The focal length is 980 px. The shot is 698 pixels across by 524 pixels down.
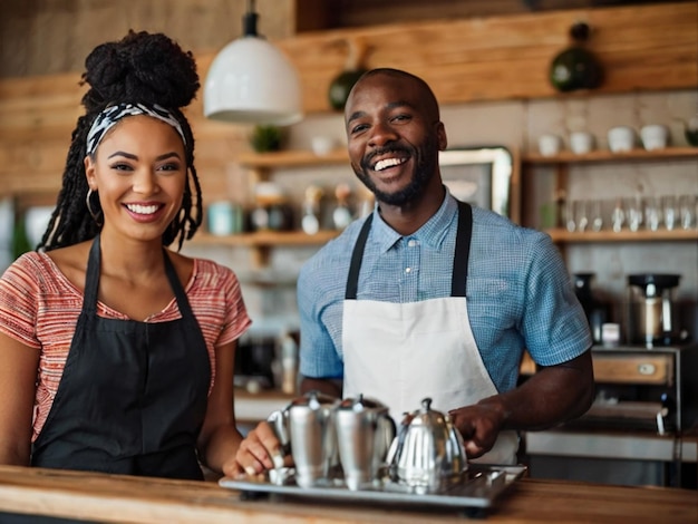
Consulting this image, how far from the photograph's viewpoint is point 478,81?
4988mm

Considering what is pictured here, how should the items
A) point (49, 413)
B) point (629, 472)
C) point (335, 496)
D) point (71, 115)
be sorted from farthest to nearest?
point (71, 115), point (629, 472), point (49, 413), point (335, 496)

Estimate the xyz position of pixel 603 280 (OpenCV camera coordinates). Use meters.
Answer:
(1.25, 0.09, 4.80)

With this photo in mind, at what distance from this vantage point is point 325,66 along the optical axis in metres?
5.29

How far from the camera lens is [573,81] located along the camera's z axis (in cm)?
464

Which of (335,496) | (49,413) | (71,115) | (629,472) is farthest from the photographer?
(71,115)

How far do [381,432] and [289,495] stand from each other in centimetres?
19

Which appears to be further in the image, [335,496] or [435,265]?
[435,265]

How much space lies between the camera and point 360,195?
521 cm

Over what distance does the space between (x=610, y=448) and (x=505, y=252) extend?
194cm

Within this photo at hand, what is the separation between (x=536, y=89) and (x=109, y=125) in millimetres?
3129

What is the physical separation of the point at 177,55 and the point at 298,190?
10.3 feet

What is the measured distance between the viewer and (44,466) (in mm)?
2062

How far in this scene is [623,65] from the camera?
475 centimetres

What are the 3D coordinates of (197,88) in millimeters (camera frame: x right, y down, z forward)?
(-365, -419, 2369)

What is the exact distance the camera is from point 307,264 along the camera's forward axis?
8.32 ft

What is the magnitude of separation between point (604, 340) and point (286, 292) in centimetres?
187

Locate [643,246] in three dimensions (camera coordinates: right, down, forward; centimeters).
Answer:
(143, -7, 475)

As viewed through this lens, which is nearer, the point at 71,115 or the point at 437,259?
the point at 437,259

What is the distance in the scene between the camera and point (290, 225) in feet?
17.5

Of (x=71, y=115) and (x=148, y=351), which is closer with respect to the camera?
(x=148, y=351)

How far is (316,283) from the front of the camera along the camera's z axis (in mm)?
2482

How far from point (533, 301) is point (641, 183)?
2726mm
